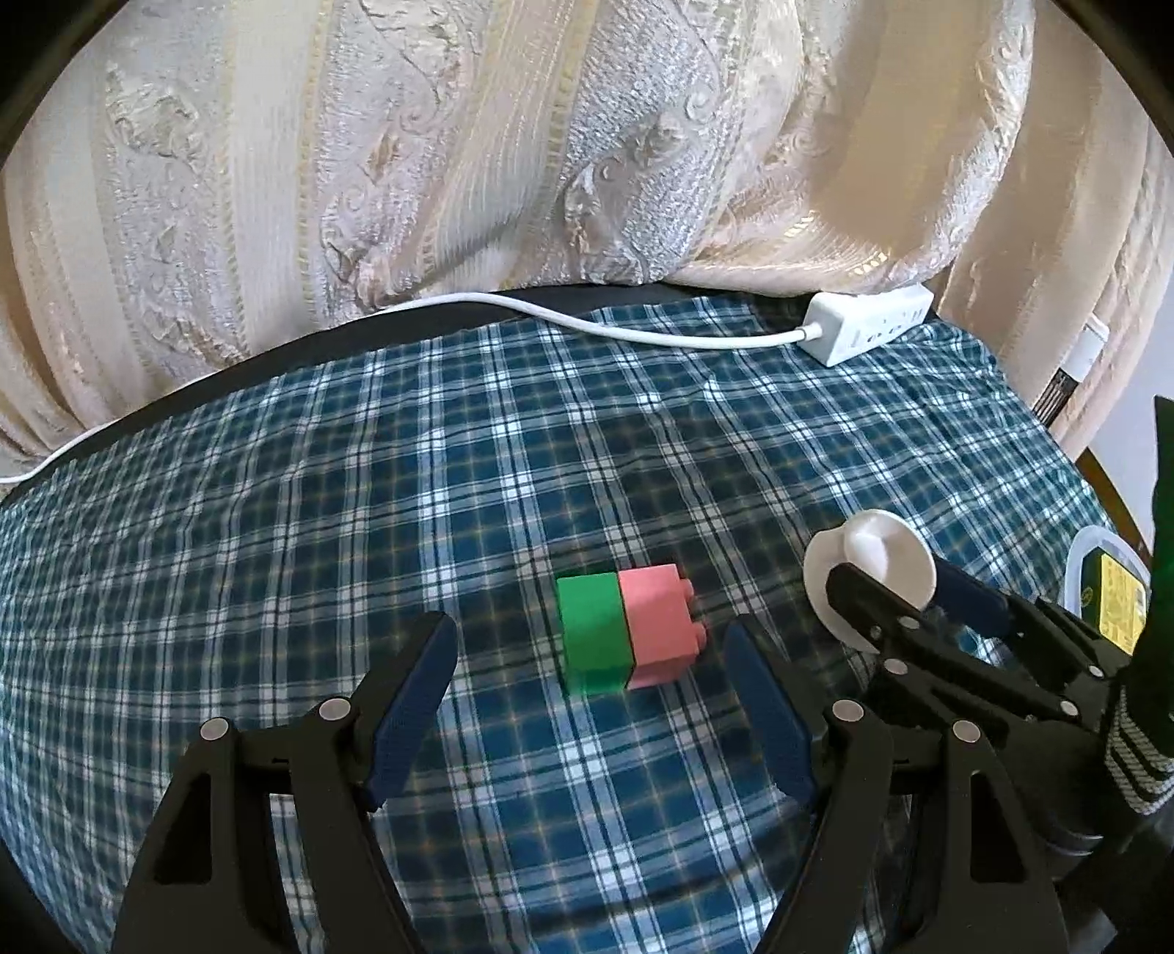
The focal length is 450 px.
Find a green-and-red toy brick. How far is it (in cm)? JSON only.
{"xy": [629, 630], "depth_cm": 12.7}
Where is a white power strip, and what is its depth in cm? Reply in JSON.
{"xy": [858, 323], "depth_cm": 24.5}
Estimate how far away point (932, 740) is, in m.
0.06
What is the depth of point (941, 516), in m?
0.19
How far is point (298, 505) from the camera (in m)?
0.19
